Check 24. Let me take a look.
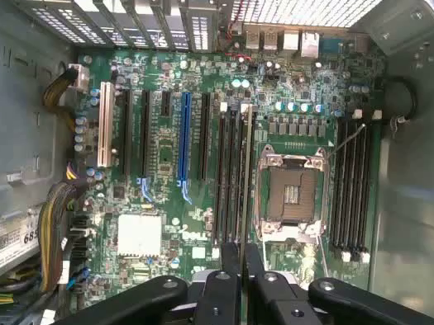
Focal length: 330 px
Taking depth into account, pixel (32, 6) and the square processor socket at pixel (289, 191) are 0.28 m apart.
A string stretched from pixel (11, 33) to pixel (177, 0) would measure 0.12 m.
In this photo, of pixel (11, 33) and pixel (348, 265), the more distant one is pixel (348, 265).
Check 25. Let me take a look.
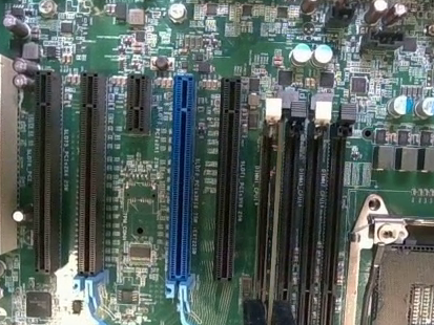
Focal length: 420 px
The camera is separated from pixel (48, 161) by 0.18 m.
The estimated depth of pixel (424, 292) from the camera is 0.18 m.
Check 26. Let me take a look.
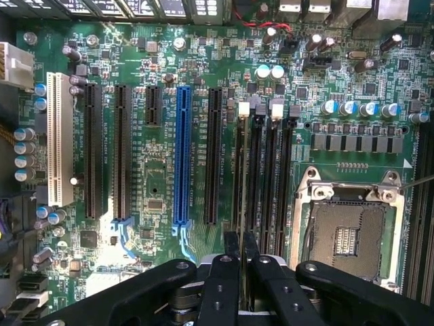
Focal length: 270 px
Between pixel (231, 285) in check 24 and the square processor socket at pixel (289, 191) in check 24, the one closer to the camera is pixel (231, 285) in check 24.
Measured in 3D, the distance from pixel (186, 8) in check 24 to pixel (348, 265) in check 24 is 0.30 m.
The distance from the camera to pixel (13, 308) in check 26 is 0.18 m.
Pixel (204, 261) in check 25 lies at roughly 0.19 m from the camera.
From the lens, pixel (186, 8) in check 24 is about 0.23 m away.
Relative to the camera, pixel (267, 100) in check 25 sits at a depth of 0.17 m.
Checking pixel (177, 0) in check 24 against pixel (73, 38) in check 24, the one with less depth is pixel (177, 0) in check 24.
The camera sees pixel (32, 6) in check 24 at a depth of 0.23 m.
